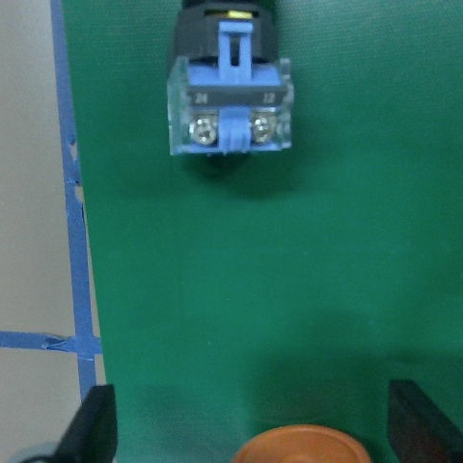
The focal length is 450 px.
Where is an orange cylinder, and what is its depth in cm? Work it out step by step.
Position in the image: (295, 446)
Opposite edges: (245, 443), (362, 443)
Size in the image = 362 - 245 = 117 px
Actual size ≈ 4.2 cm
Depth = focal length · actual size / size in the image = 450 · 4.2 / 117 = 16.2 cm
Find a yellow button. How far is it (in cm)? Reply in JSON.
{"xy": [230, 93], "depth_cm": 12.9}
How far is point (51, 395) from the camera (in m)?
0.254
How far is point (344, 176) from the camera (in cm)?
14.8
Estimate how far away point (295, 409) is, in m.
0.162
